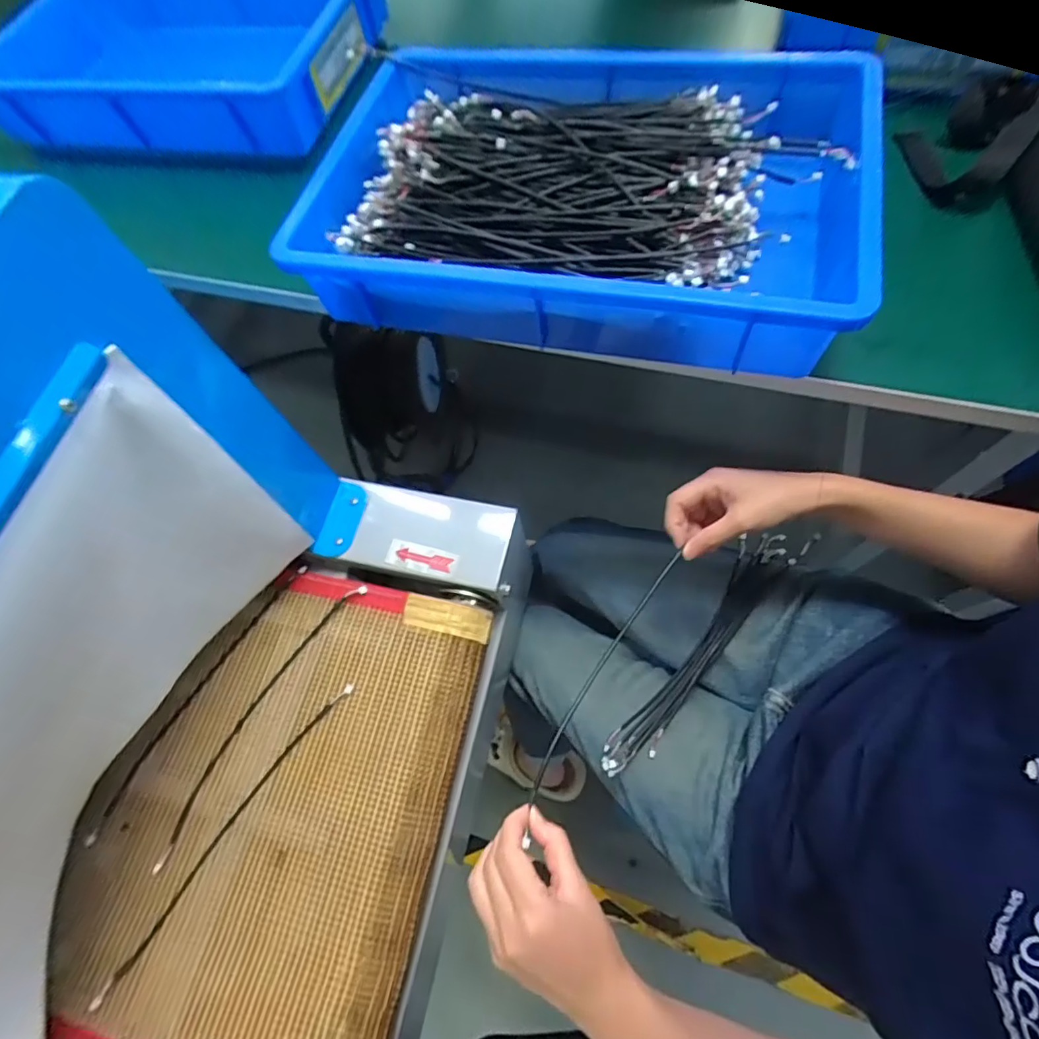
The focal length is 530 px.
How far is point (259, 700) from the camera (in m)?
0.472
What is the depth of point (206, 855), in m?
0.434
